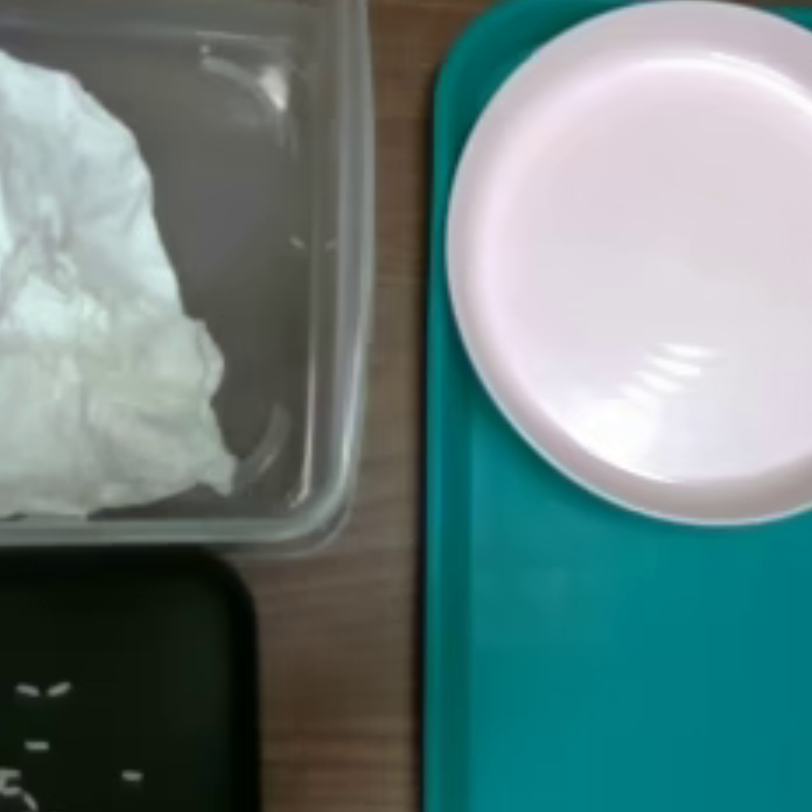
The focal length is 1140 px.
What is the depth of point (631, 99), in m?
0.411
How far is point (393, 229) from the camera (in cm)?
40.0
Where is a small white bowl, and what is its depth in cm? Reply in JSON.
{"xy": [698, 211], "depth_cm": 41.5}
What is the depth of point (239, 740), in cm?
37.3
